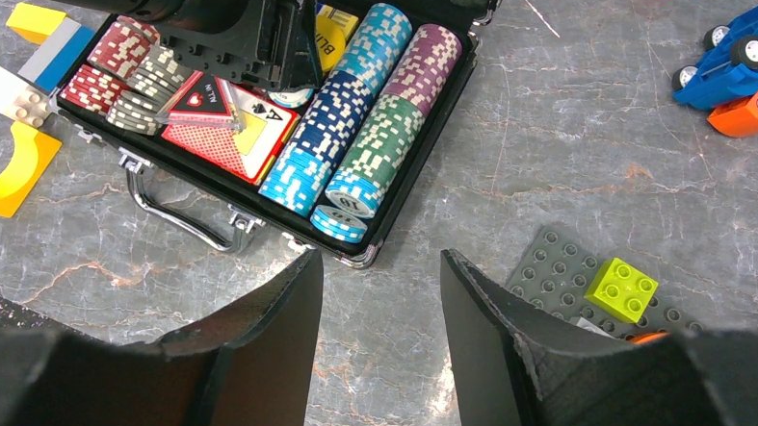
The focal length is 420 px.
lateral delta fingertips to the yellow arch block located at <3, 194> 31.0cm left.
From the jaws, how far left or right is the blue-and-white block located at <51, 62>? 27.9cm left.
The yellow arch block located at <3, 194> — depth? 33.6cm.
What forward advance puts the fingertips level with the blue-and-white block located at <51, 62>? 23.4cm.
